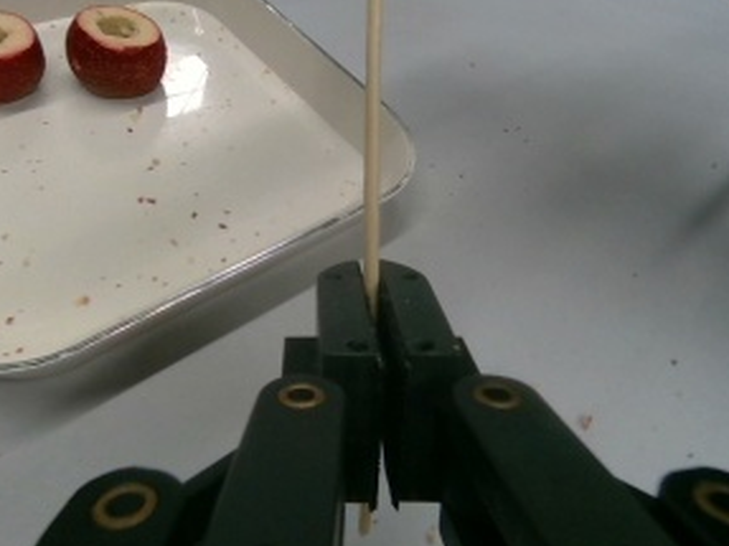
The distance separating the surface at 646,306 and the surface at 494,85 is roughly 116 mm.
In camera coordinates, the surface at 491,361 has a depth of 159 mm.
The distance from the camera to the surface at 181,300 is 125 mm.
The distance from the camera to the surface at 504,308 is 172 mm.
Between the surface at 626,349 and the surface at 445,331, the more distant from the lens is the surface at 626,349.
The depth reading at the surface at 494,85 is 249 mm.
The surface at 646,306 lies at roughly 189 mm from the camera.
